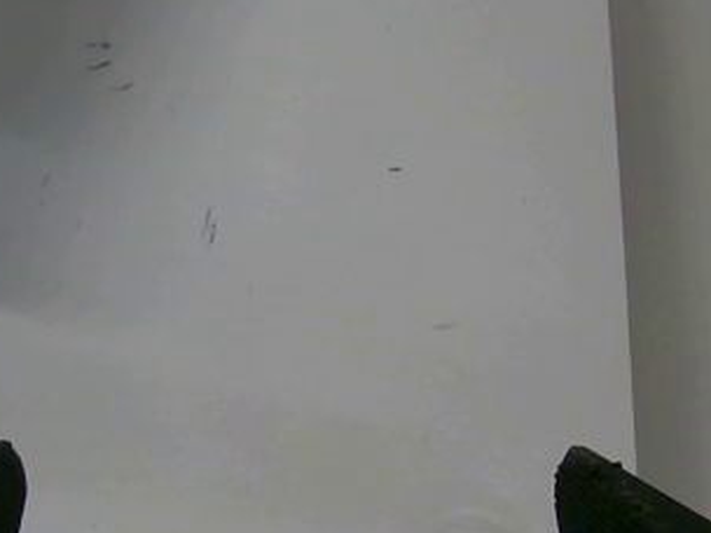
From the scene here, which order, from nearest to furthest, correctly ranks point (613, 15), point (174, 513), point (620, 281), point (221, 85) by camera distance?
point (174, 513)
point (221, 85)
point (620, 281)
point (613, 15)

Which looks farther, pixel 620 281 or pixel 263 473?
pixel 620 281

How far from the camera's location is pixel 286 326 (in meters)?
0.397

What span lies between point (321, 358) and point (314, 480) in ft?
0.177

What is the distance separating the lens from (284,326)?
396mm

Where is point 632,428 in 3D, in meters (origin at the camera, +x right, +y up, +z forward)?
(0.139, -0.082, 0.461)

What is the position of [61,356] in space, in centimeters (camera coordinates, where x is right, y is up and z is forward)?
(-11.3, -3.5, 34.6)

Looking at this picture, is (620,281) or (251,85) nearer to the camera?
(251,85)

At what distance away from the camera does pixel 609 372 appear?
469 mm

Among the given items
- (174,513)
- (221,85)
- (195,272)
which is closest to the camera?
(174,513)

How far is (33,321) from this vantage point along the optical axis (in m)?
0.347

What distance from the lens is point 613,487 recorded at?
0.121 meters

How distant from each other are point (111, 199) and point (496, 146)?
21.6 cm

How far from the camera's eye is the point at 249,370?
0.379 meters

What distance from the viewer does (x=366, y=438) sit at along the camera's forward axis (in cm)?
39.0

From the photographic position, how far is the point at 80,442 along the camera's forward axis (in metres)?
0.335

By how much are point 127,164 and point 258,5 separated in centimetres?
12.2

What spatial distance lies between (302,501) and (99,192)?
6.02 inches

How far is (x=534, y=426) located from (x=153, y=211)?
7.96 inches

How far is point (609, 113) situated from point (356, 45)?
0.166 metres

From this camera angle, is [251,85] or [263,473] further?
[251,85]

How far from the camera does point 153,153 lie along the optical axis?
15.89 inches

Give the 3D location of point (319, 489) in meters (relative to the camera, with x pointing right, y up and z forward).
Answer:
(-0.015, -0.092, 0.370)
